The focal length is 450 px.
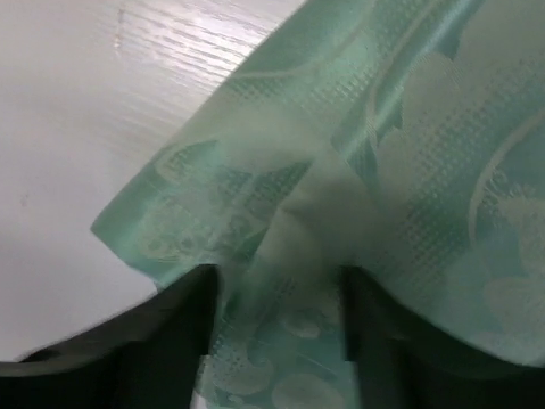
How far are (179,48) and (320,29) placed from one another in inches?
2.22

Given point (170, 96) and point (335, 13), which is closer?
point (335, 13)

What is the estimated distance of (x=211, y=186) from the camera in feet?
0.50

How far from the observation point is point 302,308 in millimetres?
148

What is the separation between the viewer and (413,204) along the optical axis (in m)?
0.14

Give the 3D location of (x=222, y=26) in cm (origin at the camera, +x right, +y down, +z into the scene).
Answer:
(-1.8, -6.5, 16.5)

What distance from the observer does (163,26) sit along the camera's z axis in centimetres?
17.1

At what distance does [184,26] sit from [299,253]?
9.5cm

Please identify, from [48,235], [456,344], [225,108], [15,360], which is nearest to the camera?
[456,344]

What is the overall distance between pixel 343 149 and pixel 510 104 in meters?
0.05

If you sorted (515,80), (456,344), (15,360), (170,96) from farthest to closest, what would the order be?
(15,360) > (170,96) > (515,80) > (456,344)

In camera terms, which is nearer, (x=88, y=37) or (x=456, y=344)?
(x=456, y=344)

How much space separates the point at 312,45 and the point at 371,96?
27 millimetres

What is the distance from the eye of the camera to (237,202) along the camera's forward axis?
150mm

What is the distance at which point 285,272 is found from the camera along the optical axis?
145mm

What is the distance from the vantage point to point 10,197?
0.683 feet

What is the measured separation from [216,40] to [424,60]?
0.252 ft

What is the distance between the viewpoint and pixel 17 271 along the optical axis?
21.8 centimetres

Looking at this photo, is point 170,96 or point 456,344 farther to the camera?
point 170,96

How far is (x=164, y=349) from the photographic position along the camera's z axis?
3.69 inches

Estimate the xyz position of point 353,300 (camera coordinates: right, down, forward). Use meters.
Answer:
(0.023, 0.027, 0.123)

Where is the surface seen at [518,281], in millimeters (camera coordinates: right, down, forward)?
(79, 25, 138)

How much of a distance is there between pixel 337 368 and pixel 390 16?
116 millimetres
